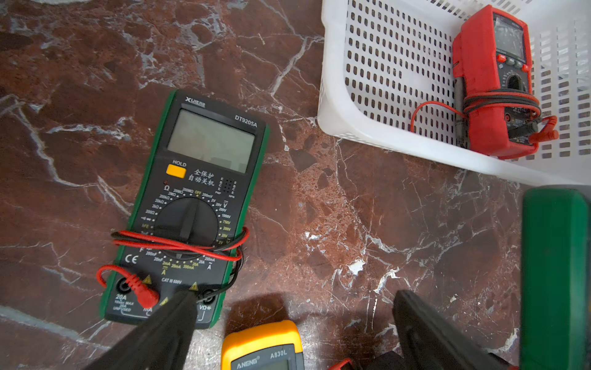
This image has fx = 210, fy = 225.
Q: Do we move right or left to line up with the white perforated basket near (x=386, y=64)?
A: The white perforated basket lies to the gripper's right.
Q: Exercise: find the lateral displacement from the fingertips to the orange multimeter near (x=265, y=347).
A: I need to move sideways to line up with the orange multimeter near (x=265, y=347), and the move is 2.3 cm to the left.
Q: If the hand keeps moving straight where it points, how far until the fingertips are level with the orange multimeter near (x=265, y=347)?
A: For the fingertips to be even with the orange multimeter near (x=265, y=347), the arm must advance 3.4 cm.
Q: Which direction along each gripper axis, and how far, to get the fingertips on the red multimeter near (x=499, y=104)?
A: The three-part move needed to put the fingertips on the red multimeter near (x=499, y=104) is 23.8 cm to the right, 5.7 cm up and 18.9 cm forward.
Q: Compared with the jaws, is the green multimeter near (x=210, y=140) on the left or the right?
A: Relative to my fingers, the green multimeter near (x=210, y=140) is on my left.
Q: Tell me the distance between the camera and the white perforated basket.
A: The white perforated basket has a depth from the camera of 26.2 cm.
